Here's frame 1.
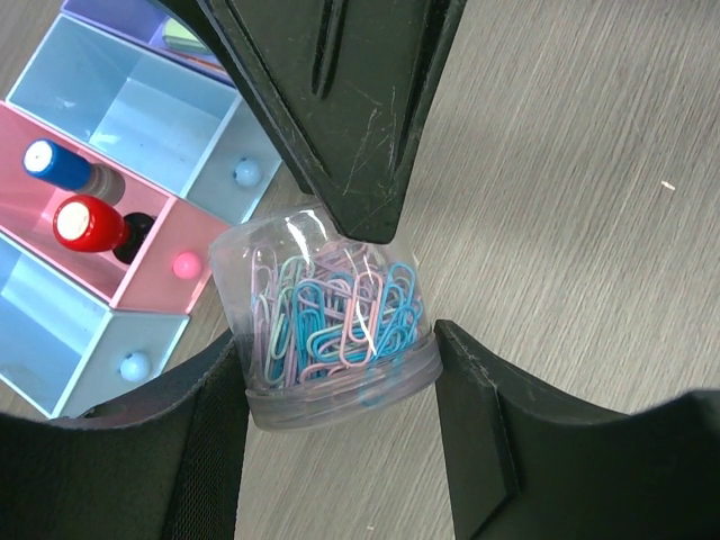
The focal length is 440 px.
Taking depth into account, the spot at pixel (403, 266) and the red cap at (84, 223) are 9 inches apart.
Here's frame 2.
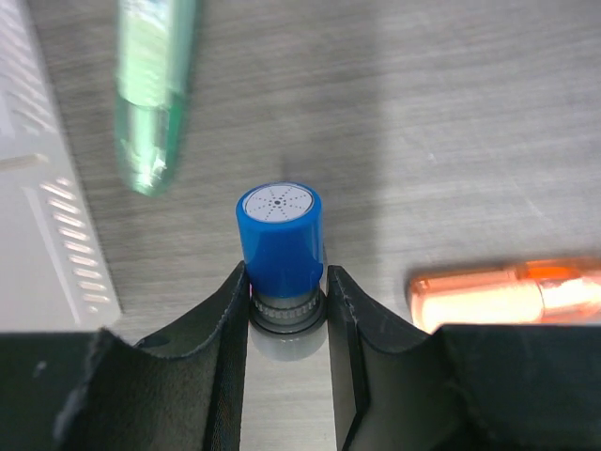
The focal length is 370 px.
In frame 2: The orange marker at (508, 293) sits 6 inches from the camera.
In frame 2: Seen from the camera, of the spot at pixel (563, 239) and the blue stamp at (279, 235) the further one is the spot at pixel (563, 239).
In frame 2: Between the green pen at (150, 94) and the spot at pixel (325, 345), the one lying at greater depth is the spot at pixel (325, 345).
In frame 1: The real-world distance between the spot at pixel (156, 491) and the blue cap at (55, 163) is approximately 12 inches.
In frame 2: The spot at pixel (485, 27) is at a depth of 5 inches.
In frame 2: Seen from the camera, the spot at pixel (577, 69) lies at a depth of 5 inches.
